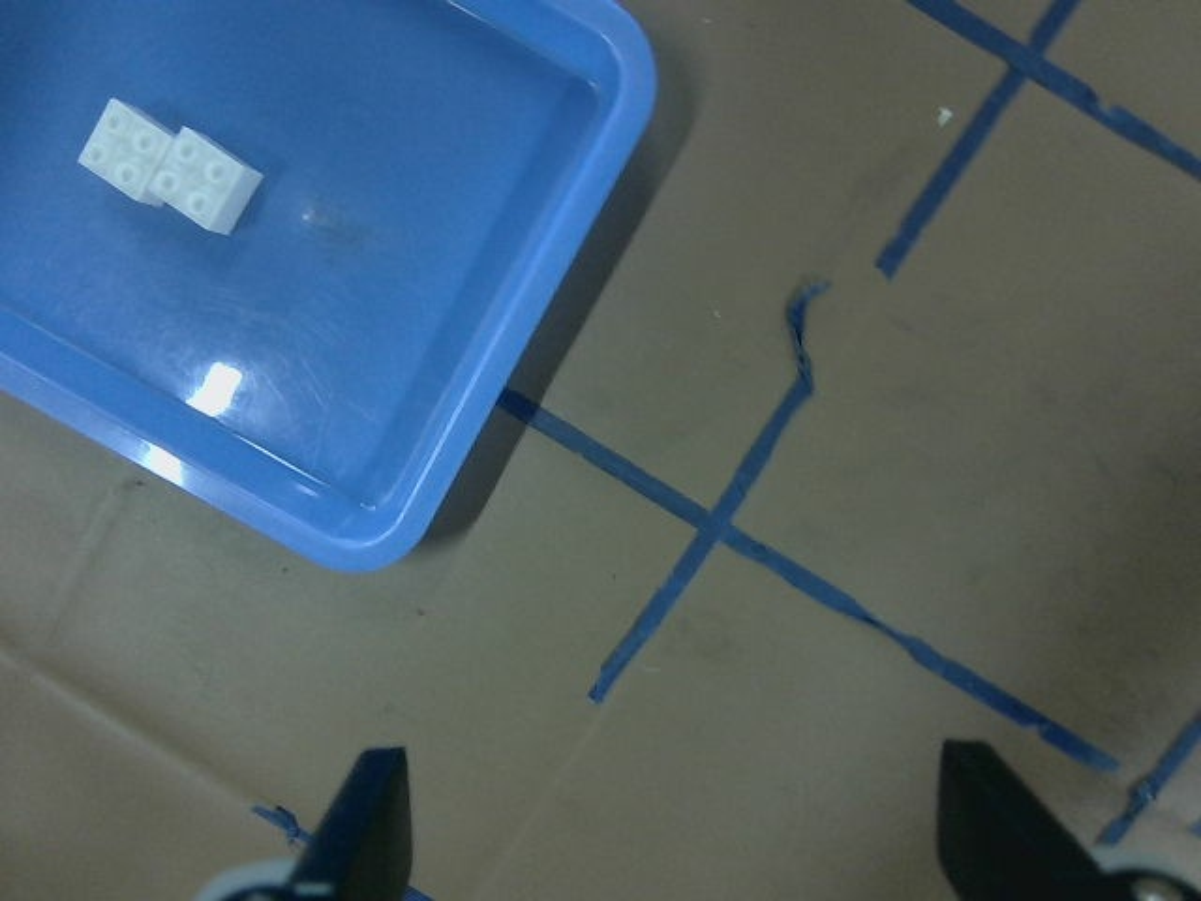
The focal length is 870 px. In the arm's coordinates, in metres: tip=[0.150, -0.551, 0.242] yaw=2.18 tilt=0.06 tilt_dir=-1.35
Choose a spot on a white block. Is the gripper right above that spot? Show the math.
White block: pixel (126, 145)
Where the gripper would land: (661, 539)
Offset right in the image ≈ -0.229 m
Offset up in the image ≈ 0.179 m
Image right, in the arm's axes = (cos(yaw), sin(yaw)) = (cos(2.18), sin(2.18)) = (-0.572, 0.820)
Image up, in the arm's axes = (-sin(yaw), cos(yaw)) = (-0.820, -0.572)
Move = offset right * image right + offset up * image up = -0.229 * (-0.572, 0.820) + 0.179 * (-0.820, -0.572) = (-0.016, -0.290) m
New position = tip + move = (0.150, -0.551) + (-0.016, -0.290) = (0.134, -0.841) m
Distance to move = sqrt((-0.016)^2 + (-0.290)^2) = 0.290 m
Lined up (within 0.02 m)? 0.290 >= 0.02, so no
